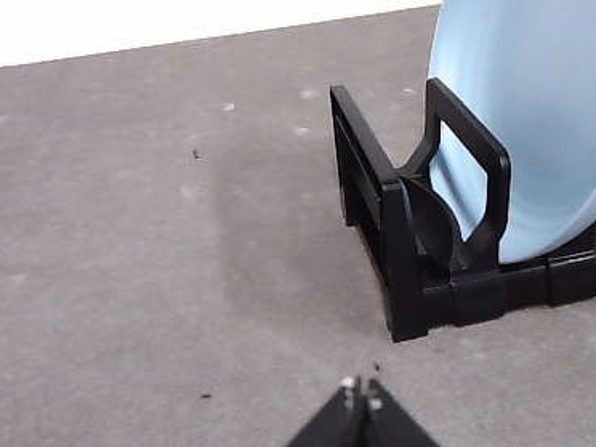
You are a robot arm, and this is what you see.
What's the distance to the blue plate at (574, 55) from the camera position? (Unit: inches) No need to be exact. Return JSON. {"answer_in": 13}
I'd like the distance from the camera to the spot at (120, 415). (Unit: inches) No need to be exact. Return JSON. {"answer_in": 12}
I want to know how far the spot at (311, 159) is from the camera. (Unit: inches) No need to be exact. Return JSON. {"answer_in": 19}
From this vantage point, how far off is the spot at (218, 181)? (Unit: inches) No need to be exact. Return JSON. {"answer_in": 19}
